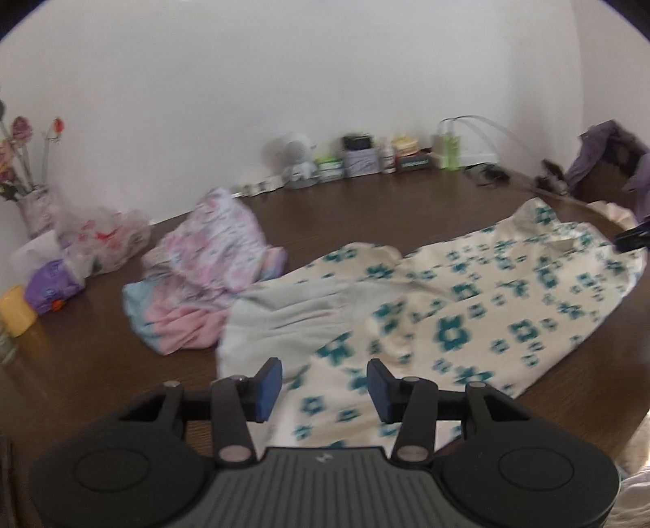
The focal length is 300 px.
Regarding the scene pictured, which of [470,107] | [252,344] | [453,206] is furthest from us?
[470,107]

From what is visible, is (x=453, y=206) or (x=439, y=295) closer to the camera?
(x=439, y=295)

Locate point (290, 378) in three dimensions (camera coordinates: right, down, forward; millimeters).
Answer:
(-28, 70, 239)

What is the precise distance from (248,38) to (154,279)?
58.5cm

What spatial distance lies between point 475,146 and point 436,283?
0.76 m

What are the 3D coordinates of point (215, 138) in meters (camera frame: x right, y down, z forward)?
(-0.260, -0.370, 0.620)

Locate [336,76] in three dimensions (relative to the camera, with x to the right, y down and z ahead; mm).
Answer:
(30, -533, 603)

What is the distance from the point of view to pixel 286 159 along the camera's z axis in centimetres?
65.5

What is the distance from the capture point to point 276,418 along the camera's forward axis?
0.679 ft

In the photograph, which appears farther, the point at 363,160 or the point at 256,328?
the point at 363,160

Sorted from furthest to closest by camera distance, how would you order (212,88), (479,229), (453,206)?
1. (212,88)
2. (453,206)
3. (479,229)

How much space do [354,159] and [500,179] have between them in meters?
0.36

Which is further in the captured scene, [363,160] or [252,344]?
[363,160]

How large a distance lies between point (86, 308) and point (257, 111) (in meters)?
0.56

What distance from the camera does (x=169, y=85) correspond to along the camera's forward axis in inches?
19.95

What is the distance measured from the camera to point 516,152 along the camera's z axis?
0.84 metres

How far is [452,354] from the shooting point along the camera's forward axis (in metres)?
0.24

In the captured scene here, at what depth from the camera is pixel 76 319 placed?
379 mm

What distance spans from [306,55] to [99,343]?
727 mm

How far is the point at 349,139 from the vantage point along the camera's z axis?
2.199 feet

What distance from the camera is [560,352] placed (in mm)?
206

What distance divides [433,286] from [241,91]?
0.62 metres

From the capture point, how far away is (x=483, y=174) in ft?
2.09
